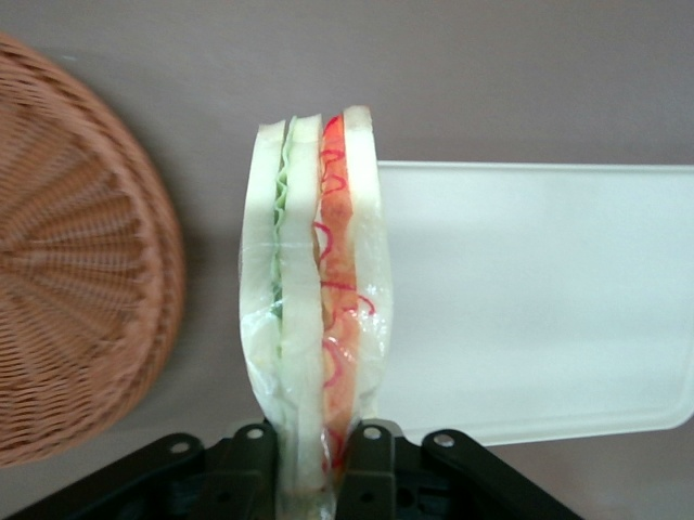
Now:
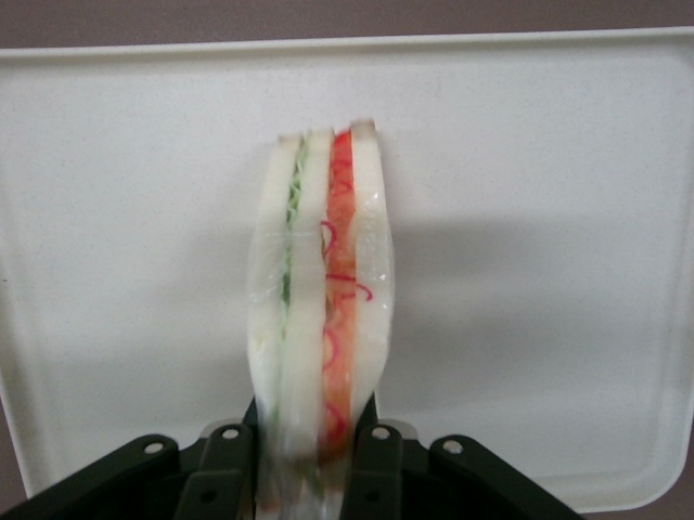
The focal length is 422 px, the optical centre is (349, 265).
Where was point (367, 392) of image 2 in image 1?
moved
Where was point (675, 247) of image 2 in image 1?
out of view
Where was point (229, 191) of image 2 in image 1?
[481, 239]
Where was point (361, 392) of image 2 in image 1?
moved
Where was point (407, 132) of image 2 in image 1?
[578, 211]
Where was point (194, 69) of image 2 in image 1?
[475, 172]
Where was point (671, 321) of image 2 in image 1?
out of view
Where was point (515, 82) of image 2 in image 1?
[636, 187]
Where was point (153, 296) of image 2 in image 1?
[427, 299]
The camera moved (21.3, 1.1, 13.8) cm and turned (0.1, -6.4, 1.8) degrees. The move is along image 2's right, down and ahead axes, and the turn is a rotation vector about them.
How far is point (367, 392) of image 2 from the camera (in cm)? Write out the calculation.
Same point in image 1: it moved, so can't triangulate
Estimated depth ≈ 12.6 cm
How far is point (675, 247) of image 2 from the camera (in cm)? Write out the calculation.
Same point in image 1: out of view, so can't triangulate
Estimated depth ≈ 22.9 cm
